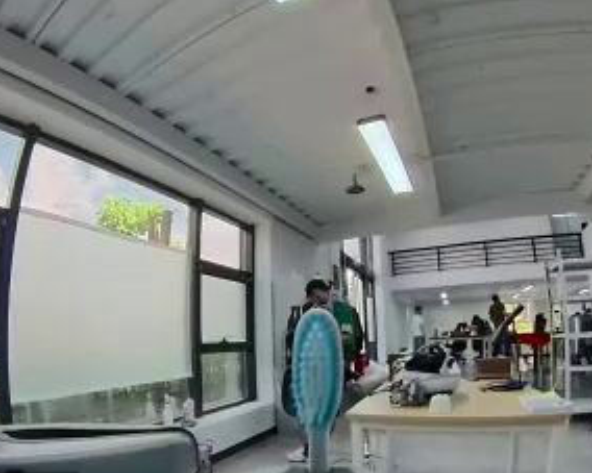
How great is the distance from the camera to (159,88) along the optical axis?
2209 millimetres

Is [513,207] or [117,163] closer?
[117,163]

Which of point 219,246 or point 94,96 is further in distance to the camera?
point 219,246

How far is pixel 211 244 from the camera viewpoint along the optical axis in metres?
3.453

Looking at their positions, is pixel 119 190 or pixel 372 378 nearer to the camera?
pixel 119 190

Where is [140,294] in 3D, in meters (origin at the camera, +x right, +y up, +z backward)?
(-1.329, -0.450, -2.528)

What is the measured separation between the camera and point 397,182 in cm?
280.6

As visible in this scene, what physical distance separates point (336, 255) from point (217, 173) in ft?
9.139

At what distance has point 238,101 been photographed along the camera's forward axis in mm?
2404

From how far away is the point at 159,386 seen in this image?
2466 mm

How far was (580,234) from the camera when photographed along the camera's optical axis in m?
4.216

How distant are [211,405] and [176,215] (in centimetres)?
198.0

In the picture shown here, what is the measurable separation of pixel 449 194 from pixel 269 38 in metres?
2.882

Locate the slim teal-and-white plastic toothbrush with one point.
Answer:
(315, 467)

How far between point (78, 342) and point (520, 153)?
420.5 cm

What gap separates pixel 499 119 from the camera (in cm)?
239.0

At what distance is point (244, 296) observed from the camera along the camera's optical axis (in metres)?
3.757

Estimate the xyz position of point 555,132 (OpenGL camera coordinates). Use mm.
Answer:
(2301, 1084, -2372)
